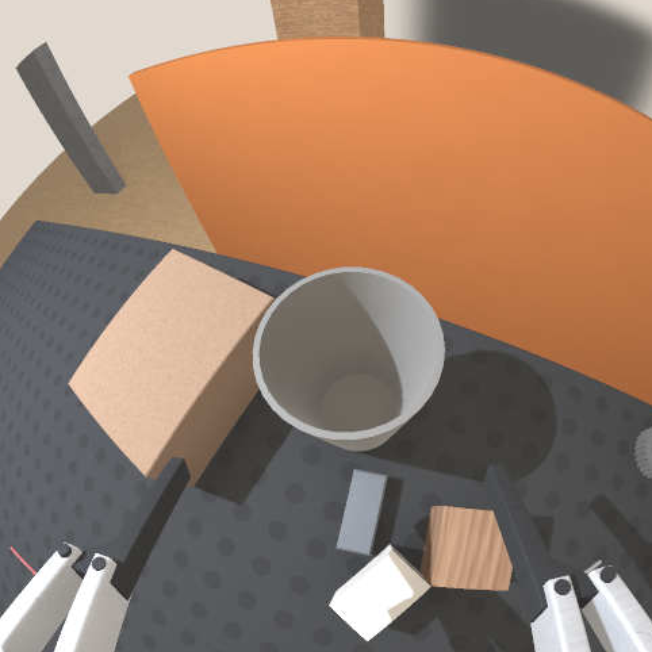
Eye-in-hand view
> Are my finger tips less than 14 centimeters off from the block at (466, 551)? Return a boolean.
True
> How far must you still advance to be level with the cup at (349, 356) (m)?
0.119 meters
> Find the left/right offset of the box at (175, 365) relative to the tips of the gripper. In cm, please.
10.4 centimeters left
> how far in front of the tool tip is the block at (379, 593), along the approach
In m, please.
0.007 meters
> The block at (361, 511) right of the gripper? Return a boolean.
True
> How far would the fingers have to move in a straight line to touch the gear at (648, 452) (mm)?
249 millimeters
